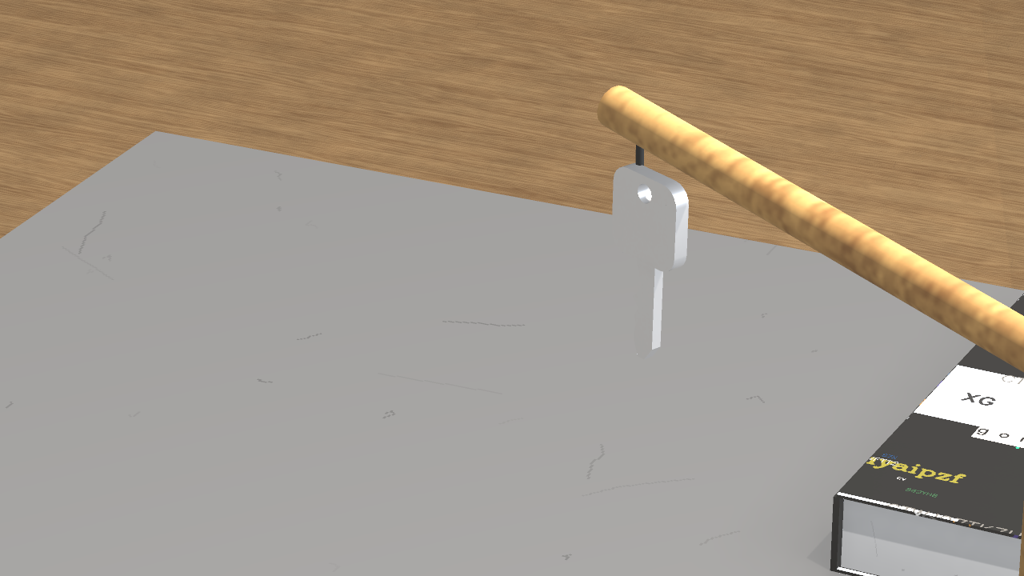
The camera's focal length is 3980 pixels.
The Euclidean distance from point x=176, y=39 to the key at pixel x=650, y=241 measures 3.23 m.
The range from the camera to point x=176, y=39 is 3.99 m.
From where the picture was taken, point x=859, y=315 is about 1.31 m away.
